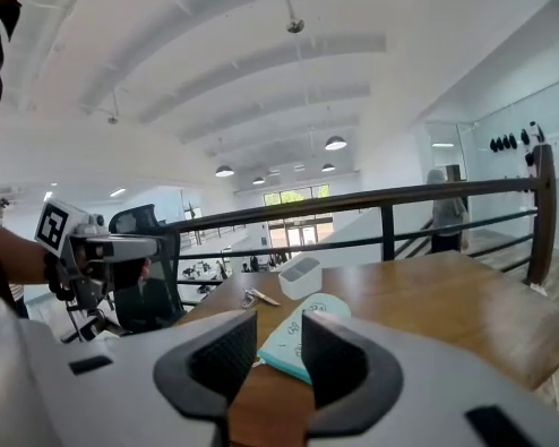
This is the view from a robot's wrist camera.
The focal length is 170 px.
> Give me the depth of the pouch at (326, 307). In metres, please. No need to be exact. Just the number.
0.32
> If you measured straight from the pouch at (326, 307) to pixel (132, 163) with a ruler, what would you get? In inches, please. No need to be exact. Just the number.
203
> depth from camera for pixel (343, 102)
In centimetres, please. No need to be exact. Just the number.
376
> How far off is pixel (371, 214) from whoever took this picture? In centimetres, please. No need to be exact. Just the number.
215
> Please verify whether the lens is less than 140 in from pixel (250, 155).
no
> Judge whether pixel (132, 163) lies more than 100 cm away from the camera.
yes
